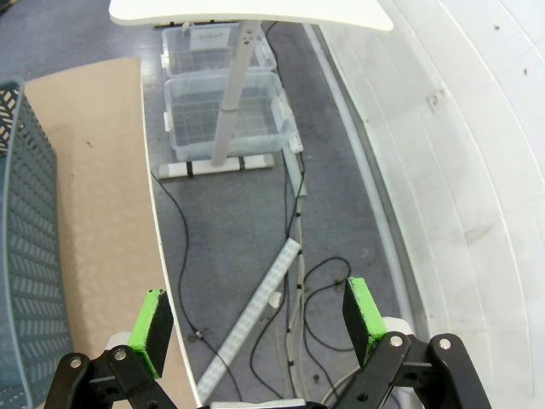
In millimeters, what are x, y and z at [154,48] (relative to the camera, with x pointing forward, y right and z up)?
(1460, -647, 903)

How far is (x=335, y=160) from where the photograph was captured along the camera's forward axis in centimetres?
148.2

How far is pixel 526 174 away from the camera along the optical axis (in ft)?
2.376

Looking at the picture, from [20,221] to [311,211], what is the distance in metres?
1.231

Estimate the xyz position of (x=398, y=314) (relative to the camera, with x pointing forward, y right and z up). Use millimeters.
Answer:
(1306, 586, -469)

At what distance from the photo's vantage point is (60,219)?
0.973ft

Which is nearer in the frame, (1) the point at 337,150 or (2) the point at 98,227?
(2) the point at 98,227

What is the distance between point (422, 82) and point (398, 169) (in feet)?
1.363

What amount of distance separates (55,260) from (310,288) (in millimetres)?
1090

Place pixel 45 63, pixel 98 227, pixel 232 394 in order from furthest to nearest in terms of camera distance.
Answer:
pixel 45 63
pixel 232 394
pixel 98 227

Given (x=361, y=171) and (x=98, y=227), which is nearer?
(x=98, y=227)

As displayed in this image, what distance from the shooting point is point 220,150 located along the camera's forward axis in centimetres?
120.5

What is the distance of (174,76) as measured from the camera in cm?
125.2

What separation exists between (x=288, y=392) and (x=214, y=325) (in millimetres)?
406

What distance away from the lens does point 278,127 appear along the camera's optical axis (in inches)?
56.63

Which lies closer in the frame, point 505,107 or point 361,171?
point 505,107

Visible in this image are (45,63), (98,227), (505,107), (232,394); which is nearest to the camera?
(98,227)

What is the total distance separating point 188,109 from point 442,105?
1.087m

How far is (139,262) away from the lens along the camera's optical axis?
12.02 inches

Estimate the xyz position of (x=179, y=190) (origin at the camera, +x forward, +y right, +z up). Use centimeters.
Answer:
(125.8, -38.8, 9.6)

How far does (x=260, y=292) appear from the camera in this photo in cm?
118.9

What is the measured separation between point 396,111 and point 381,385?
4.590ft

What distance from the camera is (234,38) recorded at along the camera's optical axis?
1.492 m
